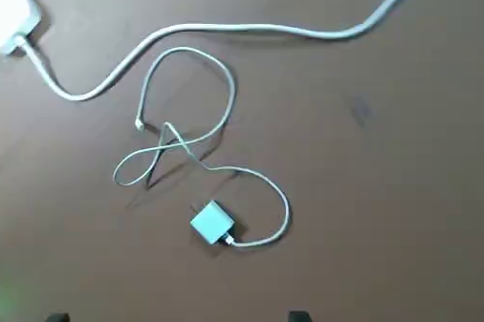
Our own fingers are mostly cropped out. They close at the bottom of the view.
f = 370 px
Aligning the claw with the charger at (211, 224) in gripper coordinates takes 1.9 centimetres right and 3.4 centimetres down.
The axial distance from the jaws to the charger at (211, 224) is 33.1 centimetres.
